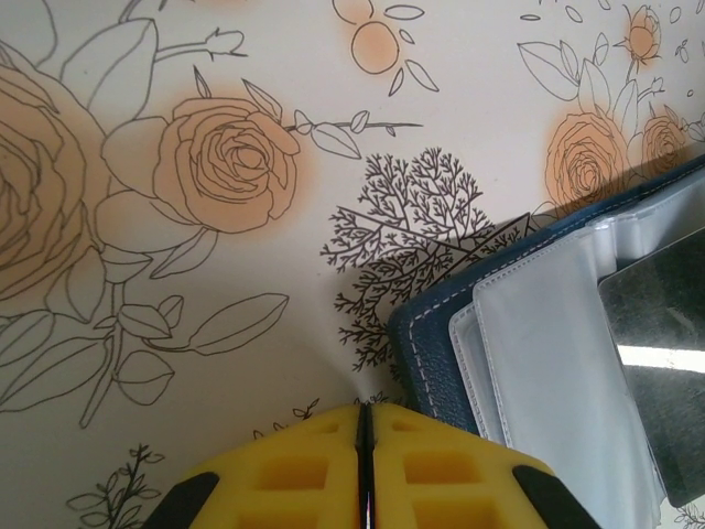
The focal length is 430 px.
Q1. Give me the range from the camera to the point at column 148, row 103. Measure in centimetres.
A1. approximately 7.5 cm

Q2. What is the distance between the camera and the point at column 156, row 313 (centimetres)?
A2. approximately 7.6 cm

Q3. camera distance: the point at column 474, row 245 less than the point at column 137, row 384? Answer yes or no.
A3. no

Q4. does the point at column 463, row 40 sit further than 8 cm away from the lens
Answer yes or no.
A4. yes

